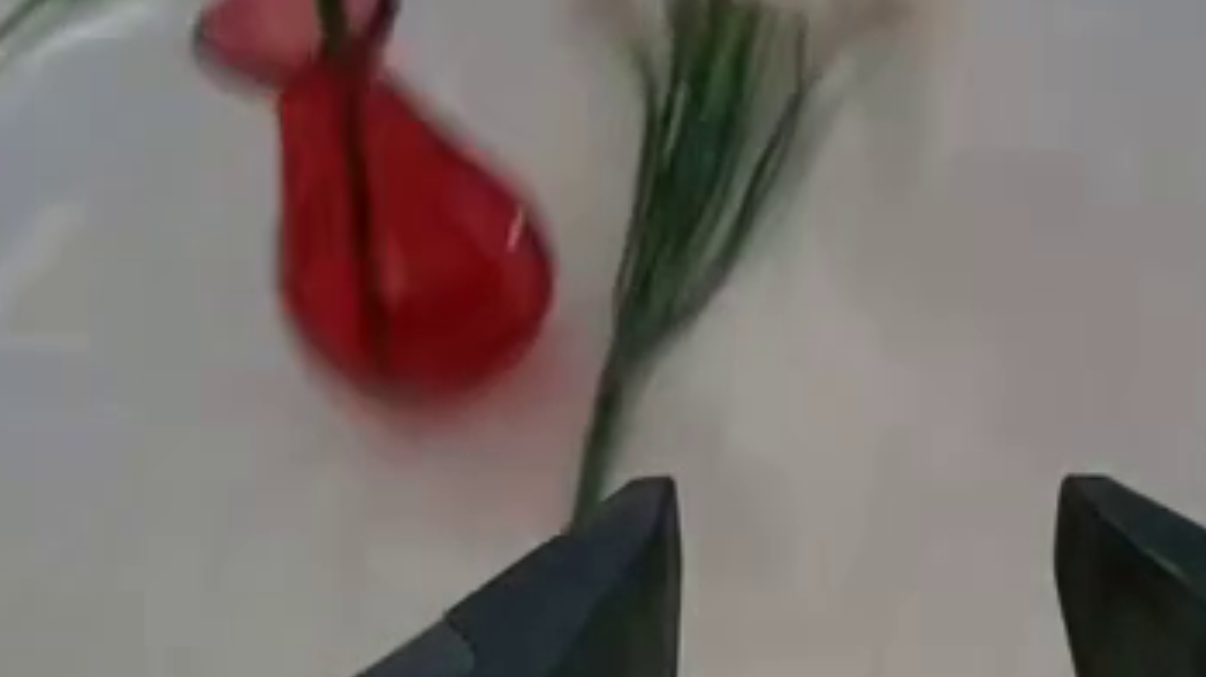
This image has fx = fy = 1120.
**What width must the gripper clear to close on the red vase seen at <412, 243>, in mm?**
about 72 mm

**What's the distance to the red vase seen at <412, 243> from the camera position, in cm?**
about 25.5 cm

